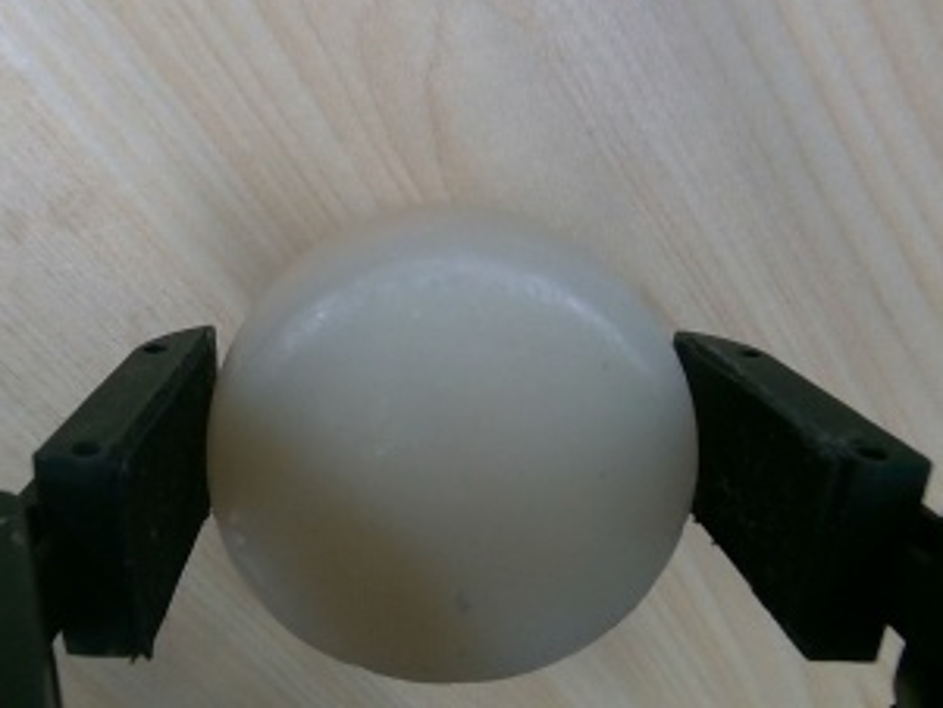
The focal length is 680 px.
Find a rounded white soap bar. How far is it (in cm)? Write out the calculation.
Location: (452, 418)
Edges: (211, 446), (693, 446)
Span in pixels = 693 - 211 = 482 px
Physical span ≈ 5.8 cm
Depth = focal length * physical span / span in pixels = 680 * 5.8 / 482 = 8.2 cm
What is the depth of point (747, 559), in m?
0.08
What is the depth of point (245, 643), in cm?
15.9
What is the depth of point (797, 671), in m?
0.18
